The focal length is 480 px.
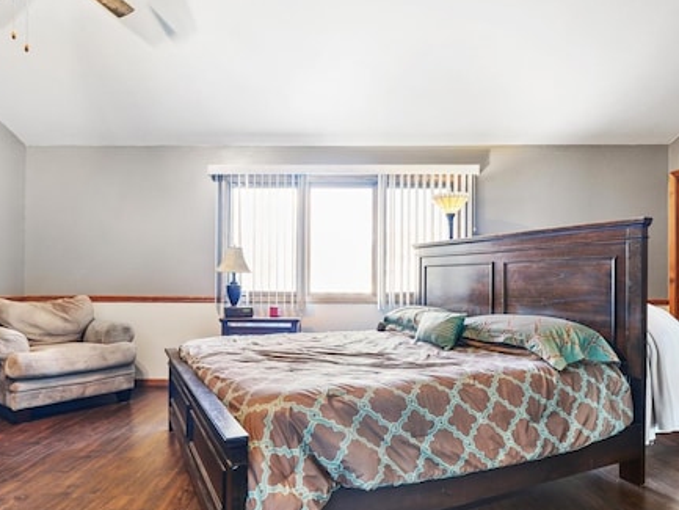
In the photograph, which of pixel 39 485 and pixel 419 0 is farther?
pixel 419 0

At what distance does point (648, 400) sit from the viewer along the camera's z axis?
2.50 metres

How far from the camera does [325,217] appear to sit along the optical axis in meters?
4.67

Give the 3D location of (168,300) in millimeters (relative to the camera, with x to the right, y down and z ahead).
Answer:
(-1670, 448, 4590)

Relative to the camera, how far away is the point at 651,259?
4592mm

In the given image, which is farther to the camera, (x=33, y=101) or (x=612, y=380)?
(x=33, y=101)

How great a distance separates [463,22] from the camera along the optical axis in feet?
11.1

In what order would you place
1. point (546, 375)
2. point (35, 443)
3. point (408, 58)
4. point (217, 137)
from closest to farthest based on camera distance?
point (546, 375)
point (35, 443)
point (408, 58)
point (217, 137)

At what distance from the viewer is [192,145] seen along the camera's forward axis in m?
4.65

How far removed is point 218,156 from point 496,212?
2.74m

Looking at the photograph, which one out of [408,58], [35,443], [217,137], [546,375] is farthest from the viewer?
[217,137]

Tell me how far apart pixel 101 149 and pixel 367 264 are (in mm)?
2824

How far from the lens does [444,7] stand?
3264mm

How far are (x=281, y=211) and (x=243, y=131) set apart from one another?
2.66 feet

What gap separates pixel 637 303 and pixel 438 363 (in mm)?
996

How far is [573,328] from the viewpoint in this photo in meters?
2.31

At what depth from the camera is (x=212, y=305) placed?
459 centimetres

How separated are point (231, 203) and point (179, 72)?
124 centimetres

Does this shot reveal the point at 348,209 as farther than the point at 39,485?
Yes

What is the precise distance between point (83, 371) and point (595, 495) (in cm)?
346

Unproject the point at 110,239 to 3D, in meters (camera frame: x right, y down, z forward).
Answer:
(-2.24, -0.15, 4.61)

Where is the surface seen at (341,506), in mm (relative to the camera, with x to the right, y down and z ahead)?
(4, 858, 1588)

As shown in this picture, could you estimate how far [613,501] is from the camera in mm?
2203
